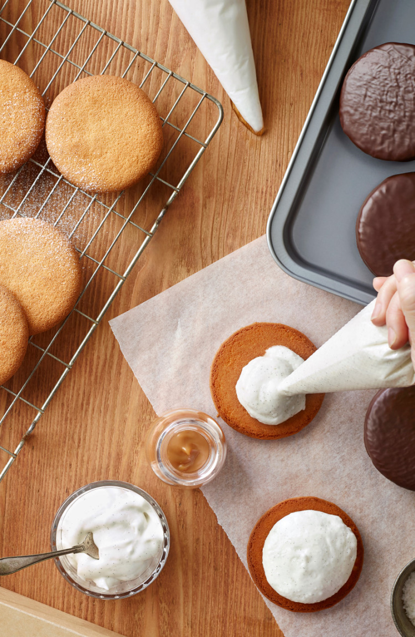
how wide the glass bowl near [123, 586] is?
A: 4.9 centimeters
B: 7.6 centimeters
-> B
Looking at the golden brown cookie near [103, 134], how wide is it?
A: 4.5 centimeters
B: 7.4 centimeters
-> B
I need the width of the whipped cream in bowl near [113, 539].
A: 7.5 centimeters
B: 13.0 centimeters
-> A
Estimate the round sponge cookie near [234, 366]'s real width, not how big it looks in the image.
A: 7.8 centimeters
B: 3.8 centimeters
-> A
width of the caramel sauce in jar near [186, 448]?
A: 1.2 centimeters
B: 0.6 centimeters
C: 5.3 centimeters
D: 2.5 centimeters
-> C
